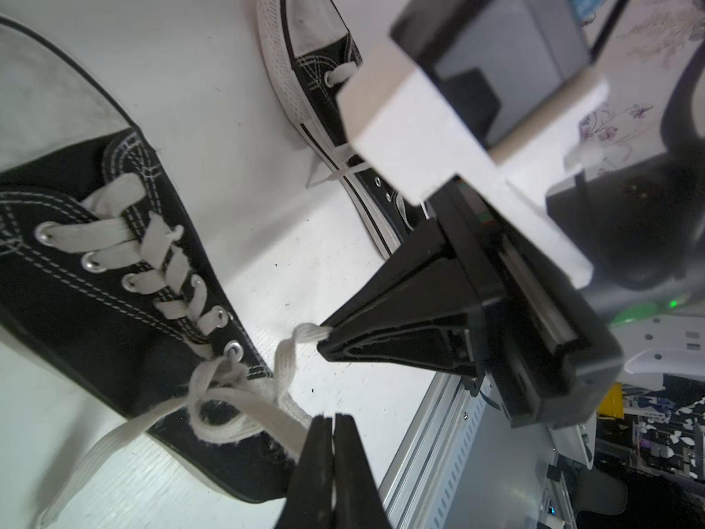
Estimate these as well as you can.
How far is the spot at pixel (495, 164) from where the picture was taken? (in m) 0.074 metres
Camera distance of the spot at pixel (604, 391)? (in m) 0.105 metres
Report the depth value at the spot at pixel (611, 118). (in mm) 519 millimetres
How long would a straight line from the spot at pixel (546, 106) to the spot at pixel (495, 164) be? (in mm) 15 millimetres
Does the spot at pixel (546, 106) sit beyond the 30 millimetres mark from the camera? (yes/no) yes
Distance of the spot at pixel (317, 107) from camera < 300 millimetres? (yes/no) yes
